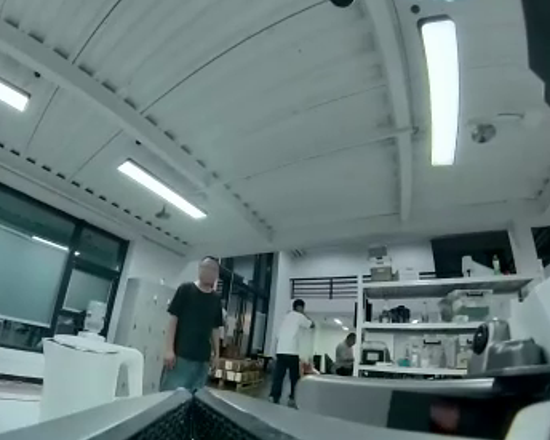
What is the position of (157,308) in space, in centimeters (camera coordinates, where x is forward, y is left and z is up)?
(326.5, 178.9, -136.8)

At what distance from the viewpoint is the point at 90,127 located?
191.9 cm

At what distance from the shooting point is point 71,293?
8.408ft

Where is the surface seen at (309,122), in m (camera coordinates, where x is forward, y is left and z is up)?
(2.112, -0.311, 0.819)

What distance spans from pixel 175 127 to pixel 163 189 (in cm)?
63.6

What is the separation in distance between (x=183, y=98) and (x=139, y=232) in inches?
105.40

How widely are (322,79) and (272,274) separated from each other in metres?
5.293

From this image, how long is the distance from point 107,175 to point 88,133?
2.448 feet

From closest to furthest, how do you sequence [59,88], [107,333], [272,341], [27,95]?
[27,95], [59,88], [107,333], [272,341]

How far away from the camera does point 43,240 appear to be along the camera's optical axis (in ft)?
7.756

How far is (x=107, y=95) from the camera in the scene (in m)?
1.588

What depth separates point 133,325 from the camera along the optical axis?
9.209ft

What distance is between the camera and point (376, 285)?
101.34 inches

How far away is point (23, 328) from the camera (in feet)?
5.797

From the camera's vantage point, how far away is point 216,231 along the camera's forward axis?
157.76 inches

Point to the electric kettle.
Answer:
[88,375]

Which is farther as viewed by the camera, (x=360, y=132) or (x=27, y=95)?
(x=360, y=132)

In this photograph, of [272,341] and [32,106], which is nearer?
[32,106]
